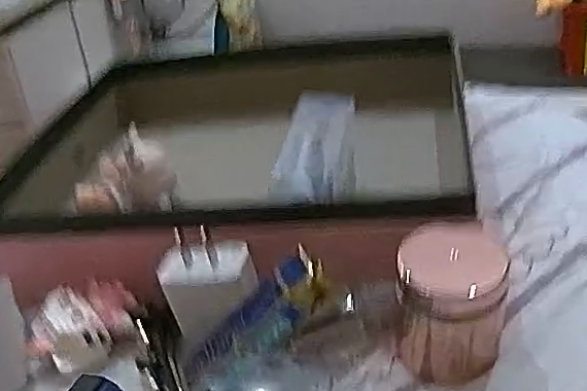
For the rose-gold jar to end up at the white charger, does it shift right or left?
Left
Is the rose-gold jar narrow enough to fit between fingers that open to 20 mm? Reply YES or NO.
NO
